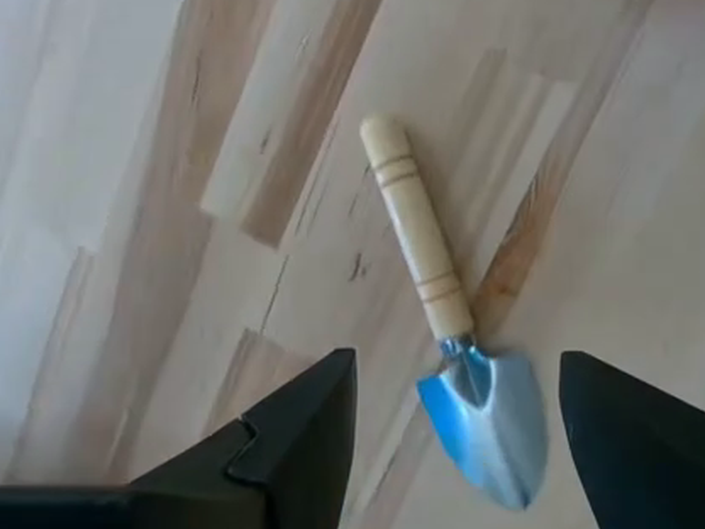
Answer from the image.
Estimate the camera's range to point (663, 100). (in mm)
194 millimetres.

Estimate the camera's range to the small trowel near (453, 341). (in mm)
217 millimetres.

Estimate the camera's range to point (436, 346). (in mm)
231 millimetres.

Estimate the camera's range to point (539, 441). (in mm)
218 millimetres.

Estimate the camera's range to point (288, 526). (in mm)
66 millimetres.

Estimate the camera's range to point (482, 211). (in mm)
220 millimetres.

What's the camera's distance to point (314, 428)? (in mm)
75 millimetres.

